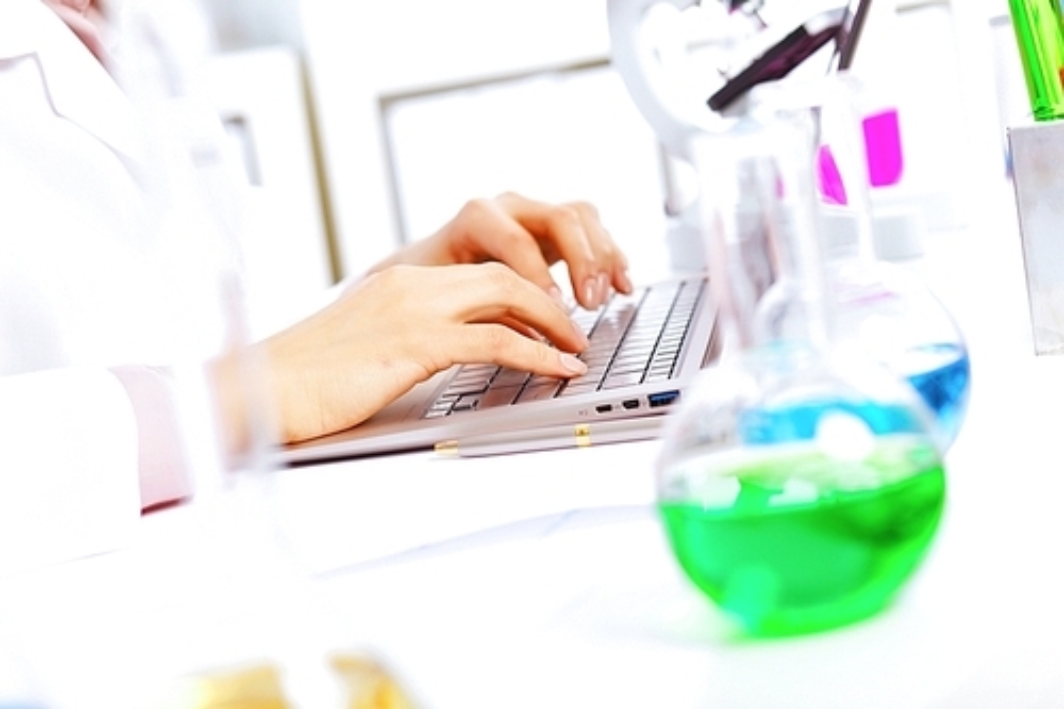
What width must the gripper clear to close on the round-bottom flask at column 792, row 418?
7.0 centimetres or so.
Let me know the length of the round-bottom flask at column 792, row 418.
Looks like 14.0 centimetres.
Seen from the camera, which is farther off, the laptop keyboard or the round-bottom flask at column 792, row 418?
The farther one is the laptop keyboard.
